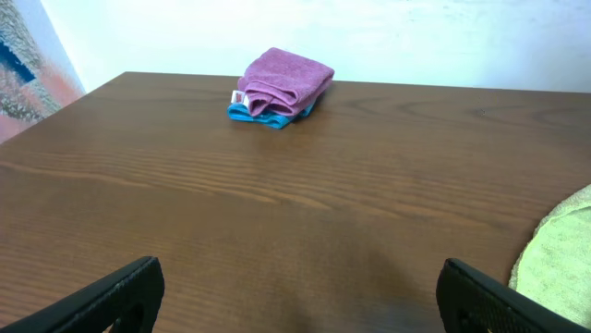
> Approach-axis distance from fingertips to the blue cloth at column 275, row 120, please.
~37.6 cm
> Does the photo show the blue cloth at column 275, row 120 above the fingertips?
yes
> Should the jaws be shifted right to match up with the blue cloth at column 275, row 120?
no
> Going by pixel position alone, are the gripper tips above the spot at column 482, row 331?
yes
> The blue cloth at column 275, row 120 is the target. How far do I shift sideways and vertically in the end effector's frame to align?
3.4 cm left / 6.7 cm down
